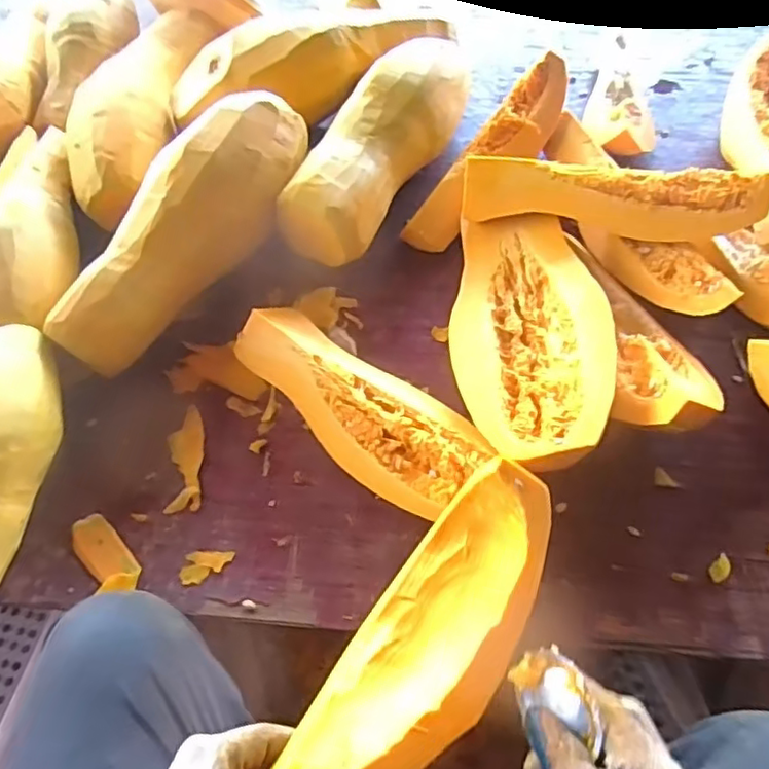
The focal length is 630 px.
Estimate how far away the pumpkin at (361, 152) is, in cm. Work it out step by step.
Endpoints: (453, 42), (302, 256)
Real span ≈ 30.6 cm
Span in the image = sqrt((453 - 302)^2 + (256 - 42)^2) = 262 px
Depth = focal length * real span / span in the image = 630 * 30.6 / 262 = 73.6 cm
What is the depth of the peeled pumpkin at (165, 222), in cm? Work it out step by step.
Endpoints: (279, 97), (92, 369)
Real span ≈ 35.6 cm
Span in the image = sqrt((279 - 92)^2 + (369 - 97)^2) = 330 px
Depth = focal length * real span / span in the image = 630 * 35.6 / 330 = 68.0 cm
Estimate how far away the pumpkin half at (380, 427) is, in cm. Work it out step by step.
Endpoints: (236, 339), (463, 483)
Real span ≈ 26.1 cm
Span in the image = sqrt((463 - 236)^2 + (483 - 339)^2) = 269 px
Depth = focal length * real span / span in the image = 630 * 26.1 / 269 = 61.1 cm
